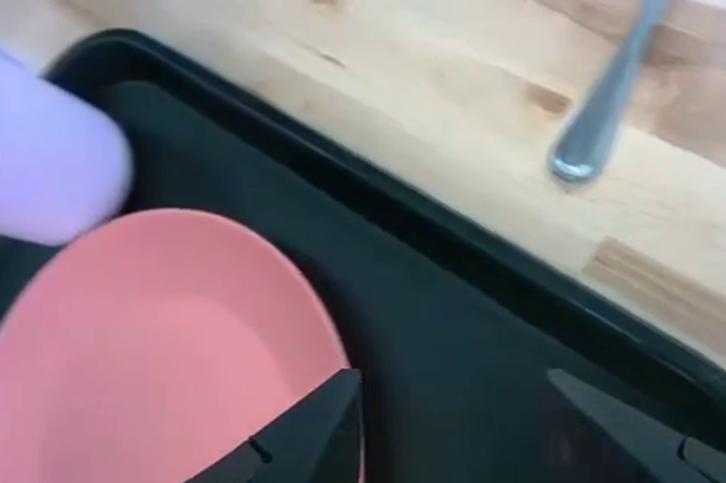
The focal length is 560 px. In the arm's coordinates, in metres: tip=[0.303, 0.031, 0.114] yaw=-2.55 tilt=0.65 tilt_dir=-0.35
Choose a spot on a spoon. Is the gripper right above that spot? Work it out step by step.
Spoon: at (579, 156)
Going straight down, the gripper lands at: (563, 396)
Error right in the picture ~ 0.009 m
Error up in the picture ~ 0.100 m
Picture right, in the arm's axes = (cos(yaw), sin(yaw)) = (cos(-2.55), sin(-2.55)) = (-0.830, -0.558)
Picture up, in the arm's axes = (-sin(yaw), cos(yaw)) = (0.558, -0.830)
Move = error right * picture right + error up * picture up = 0.009 * (-0.830, -0.558) + 0.100 * (0.558, -0.830) = (0.048, -0.088) m
Goal = tip + move = (0.303, 0.031) + (0.048, -0.088) = (0.351, -0.057) m
Length of the move = sqrt(0.048**2 + (-0.088)**2) = 0.100 m
Lined up (within 0.02 m)? 0.100 >= 0.02, so no
